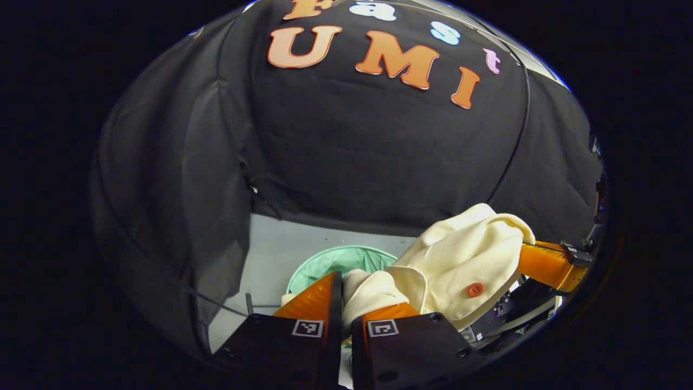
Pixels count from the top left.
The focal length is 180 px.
[request] please estimate depth for pixel (232,241)
[reply] About 725 mm.
[request] Is the green hamper at pixel (338,260) nearer than 900 mm to the camera or not? Write 1 for yes and 0 for no.
[reply] 1
[request] Camera-to-pixel (389,141) range?
[reply] About 693 mm.
[request] From the camera, how far is pixel (226,232)?
[reply] About 680 mm.
[request] The green hamper at pixel (338,260) and pixel (333,77): distance?
[reply] About 748 mm.
[request] What distance separates pixel (226,232) from pixel (309,184)?
[reply] About 512 mm.
